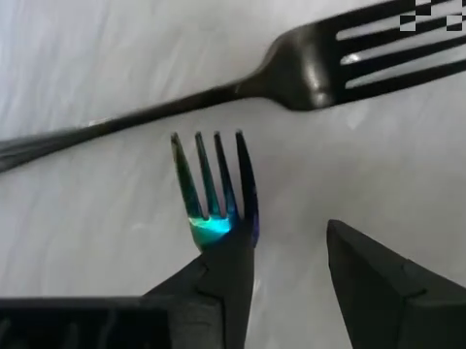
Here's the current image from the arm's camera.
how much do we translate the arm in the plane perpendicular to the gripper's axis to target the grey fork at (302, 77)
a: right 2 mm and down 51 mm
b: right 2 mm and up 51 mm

b

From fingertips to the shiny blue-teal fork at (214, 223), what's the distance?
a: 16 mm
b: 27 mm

b

